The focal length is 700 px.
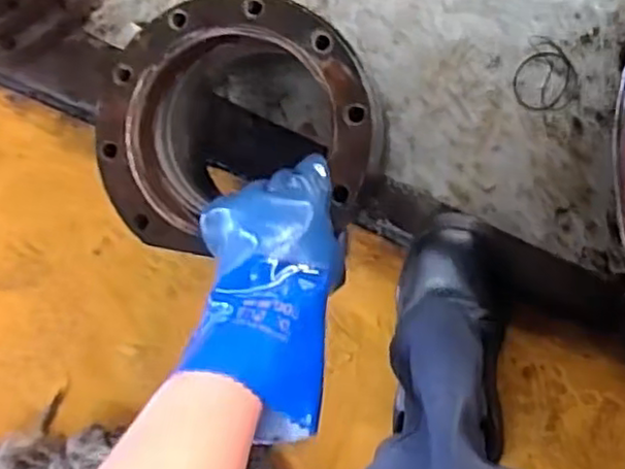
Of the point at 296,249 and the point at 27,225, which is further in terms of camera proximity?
the point at 27,225

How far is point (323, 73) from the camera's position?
1.788ft

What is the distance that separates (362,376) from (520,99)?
324 mm

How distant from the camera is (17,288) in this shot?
2.666 feet

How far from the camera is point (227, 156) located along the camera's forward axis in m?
0.716

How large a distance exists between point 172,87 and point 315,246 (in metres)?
0.224

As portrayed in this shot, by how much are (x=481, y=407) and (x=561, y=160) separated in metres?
0.237

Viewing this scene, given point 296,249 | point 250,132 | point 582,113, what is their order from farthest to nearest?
point 250,132, point 582,113, point 296,249

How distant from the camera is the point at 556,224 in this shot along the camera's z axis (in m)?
0.630

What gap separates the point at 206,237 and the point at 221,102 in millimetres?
205

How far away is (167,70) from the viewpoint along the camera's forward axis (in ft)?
1.922

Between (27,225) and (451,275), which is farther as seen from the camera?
(27,225)

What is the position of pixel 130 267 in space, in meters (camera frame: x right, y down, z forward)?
(-0.189, 0.033, 0.781)

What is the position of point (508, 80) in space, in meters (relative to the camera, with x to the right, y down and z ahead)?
(0.187, -0.147, 0.637)

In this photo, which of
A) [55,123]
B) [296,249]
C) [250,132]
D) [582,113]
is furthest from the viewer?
[55,123]

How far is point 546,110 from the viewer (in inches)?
24.75

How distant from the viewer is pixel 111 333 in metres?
0.793

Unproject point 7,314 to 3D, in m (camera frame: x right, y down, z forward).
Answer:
(-0.322, 0.084, 0.817)

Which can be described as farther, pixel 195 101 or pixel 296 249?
pixel 195 101

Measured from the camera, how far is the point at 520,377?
2.230ft

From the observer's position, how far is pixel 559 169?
62.5 cm

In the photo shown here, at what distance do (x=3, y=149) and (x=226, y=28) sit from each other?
1.182 ft

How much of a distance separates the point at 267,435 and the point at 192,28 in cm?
31.9
